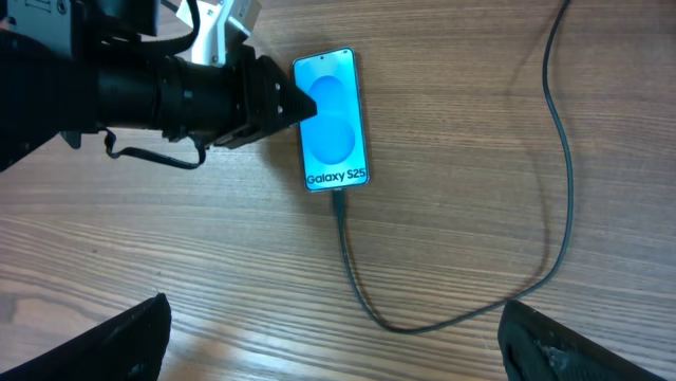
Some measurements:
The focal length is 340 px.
> Relative to the gripper, where exactly is the phone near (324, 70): left/right, above/below, ahead/behind in m?
Left by 0.013 meters / up by 0.035 meters / forward by 0.315 meters
